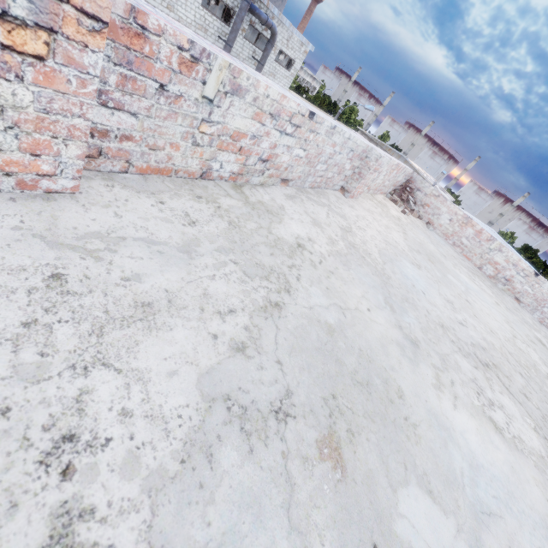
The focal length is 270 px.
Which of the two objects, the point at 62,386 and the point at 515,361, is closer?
the point at 62,386

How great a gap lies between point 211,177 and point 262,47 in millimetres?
36742

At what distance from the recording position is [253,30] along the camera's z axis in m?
30.2

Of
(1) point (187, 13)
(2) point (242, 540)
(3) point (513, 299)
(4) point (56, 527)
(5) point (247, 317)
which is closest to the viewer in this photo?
(4) point (56, 527)

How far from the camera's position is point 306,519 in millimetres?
932

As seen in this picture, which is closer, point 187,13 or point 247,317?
point 247,317

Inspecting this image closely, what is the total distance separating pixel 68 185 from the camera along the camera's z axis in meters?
1.30

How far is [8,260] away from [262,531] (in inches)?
48.8

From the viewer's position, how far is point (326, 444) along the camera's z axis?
3.84 feet

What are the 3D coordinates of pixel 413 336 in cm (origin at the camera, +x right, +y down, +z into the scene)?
(120, 53, 236)

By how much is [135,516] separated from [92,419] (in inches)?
11.0

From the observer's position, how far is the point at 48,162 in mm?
1167

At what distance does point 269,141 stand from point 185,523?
8.07ft

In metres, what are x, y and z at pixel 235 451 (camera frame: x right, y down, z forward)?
(-0.13, 0.62, 0.95)

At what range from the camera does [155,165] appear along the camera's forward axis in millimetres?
1785

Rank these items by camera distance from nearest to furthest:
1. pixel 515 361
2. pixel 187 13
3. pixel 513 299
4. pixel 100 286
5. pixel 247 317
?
pixel 100 286, pixel 247 317, pixel 515 361, pixel 513 299, pixel 187 13

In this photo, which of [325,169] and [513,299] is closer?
[325,169]

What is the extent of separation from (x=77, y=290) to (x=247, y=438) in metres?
0.84

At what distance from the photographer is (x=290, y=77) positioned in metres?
28.7

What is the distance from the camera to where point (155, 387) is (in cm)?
95

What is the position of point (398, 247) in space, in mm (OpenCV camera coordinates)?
(1899, -398, 4176)

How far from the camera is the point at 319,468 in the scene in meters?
1.08

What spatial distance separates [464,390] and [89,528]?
2519 mm
